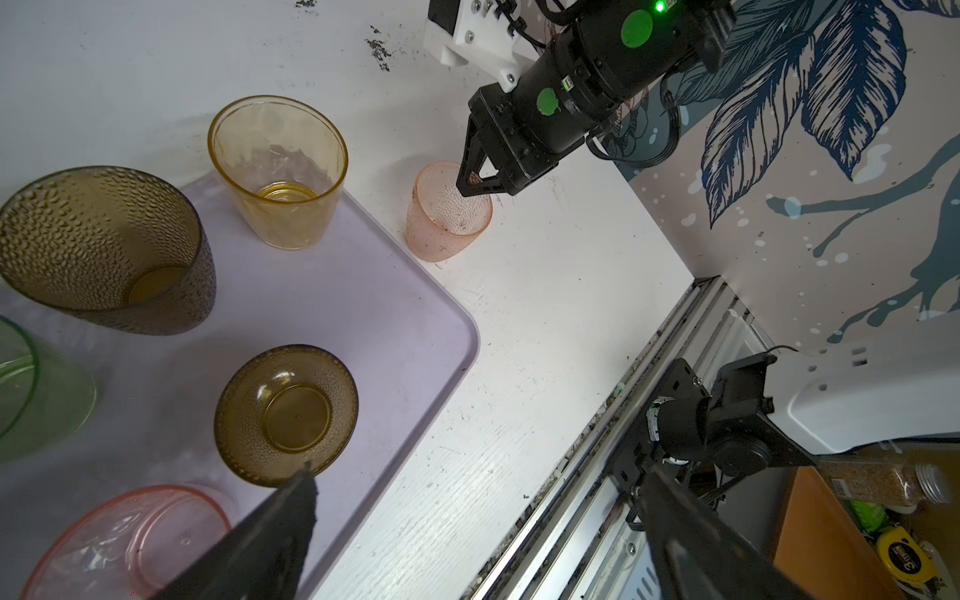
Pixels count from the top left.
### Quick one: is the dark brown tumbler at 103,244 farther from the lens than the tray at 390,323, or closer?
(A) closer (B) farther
A

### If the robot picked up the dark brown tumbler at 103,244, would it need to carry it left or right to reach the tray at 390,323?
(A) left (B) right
B

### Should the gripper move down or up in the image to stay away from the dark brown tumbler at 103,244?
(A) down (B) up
A

